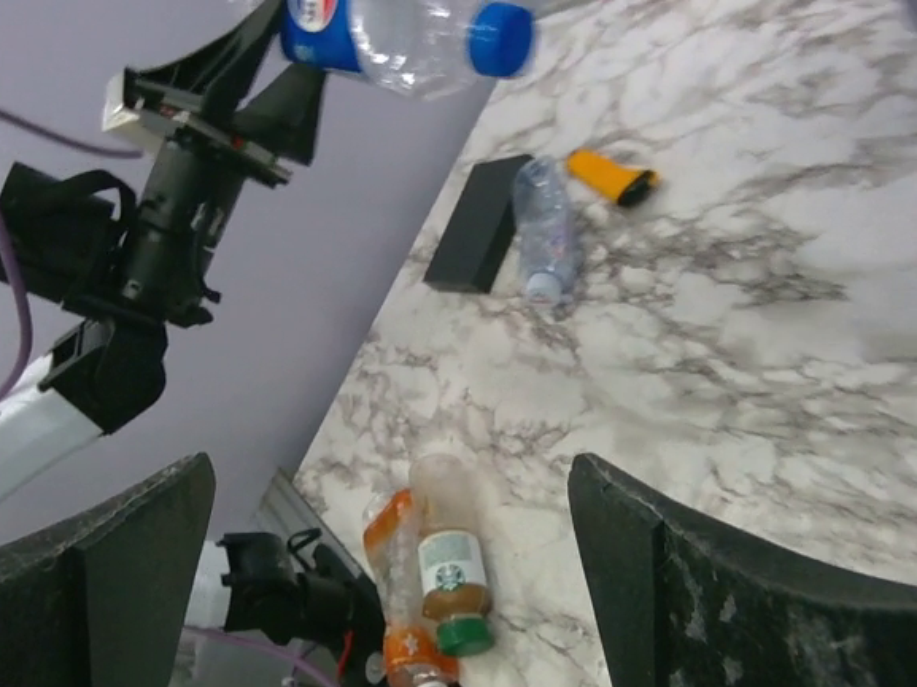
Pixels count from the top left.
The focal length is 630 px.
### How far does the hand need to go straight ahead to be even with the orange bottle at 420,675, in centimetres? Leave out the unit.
5.9

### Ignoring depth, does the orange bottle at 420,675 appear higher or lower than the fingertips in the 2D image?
lower

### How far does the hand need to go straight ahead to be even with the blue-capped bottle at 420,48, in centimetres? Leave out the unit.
22.3

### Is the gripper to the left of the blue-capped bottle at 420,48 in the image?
yes

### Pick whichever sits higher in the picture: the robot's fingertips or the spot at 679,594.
the robot's fingertips

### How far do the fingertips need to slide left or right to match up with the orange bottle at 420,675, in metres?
right by 0.012

